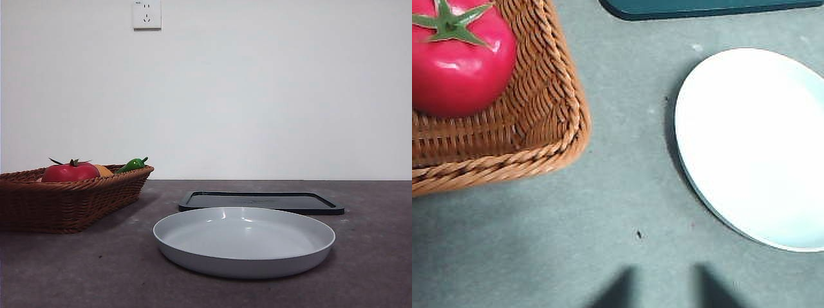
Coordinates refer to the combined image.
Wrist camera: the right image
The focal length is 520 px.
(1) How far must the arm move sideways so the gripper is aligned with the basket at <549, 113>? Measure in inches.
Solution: left 3.0 inches
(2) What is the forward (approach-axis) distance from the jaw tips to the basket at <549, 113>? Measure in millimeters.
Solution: 217 millimeters
